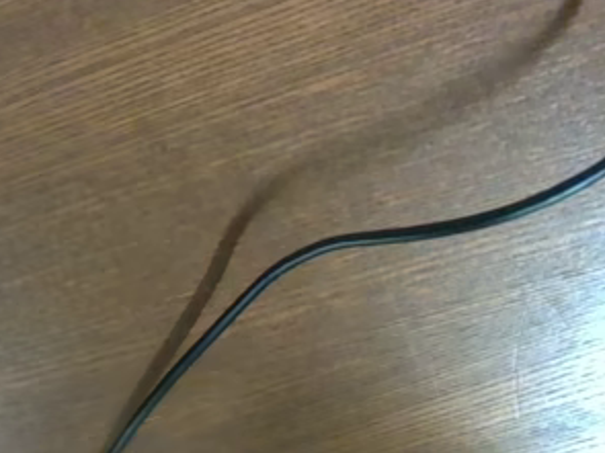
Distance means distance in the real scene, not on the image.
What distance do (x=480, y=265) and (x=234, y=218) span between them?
0.091 metres

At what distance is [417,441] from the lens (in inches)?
10.10

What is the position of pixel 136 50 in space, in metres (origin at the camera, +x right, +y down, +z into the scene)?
(-0.060, -0.063, 0.238)

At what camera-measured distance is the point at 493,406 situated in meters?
0.255

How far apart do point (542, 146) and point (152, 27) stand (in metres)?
0.142

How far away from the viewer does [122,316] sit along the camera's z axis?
0.250 m

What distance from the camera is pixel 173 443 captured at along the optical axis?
256 mm

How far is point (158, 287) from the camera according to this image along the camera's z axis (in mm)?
248

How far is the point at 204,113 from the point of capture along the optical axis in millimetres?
241

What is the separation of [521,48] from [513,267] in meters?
0.075

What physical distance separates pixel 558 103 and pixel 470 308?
77mm

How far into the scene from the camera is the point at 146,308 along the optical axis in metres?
0.250

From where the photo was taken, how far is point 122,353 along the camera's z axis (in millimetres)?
252

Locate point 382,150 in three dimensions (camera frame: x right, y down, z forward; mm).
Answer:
(27, -26, 243)

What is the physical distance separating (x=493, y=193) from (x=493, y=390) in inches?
2.90

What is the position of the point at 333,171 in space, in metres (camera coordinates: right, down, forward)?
(0.010, -0.019, 0.243)

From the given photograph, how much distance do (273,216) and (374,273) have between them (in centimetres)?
4.2

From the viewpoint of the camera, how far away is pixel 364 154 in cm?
24.3
